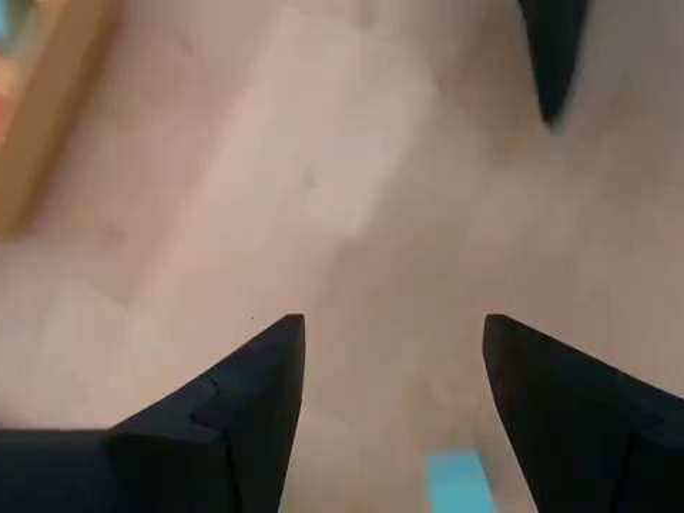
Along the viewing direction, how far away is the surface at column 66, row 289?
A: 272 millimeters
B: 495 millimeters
A
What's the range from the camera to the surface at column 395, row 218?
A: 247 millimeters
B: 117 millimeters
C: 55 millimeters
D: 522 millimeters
A
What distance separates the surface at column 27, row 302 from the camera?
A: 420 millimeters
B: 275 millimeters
B
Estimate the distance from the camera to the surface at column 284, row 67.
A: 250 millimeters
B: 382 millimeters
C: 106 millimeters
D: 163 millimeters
A
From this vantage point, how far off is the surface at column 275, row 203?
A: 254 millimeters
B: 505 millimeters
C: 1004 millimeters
A
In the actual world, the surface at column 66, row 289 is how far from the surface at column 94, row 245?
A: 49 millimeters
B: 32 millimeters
B
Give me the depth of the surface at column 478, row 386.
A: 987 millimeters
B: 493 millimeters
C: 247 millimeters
C
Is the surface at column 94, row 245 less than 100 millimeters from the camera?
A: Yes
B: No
B
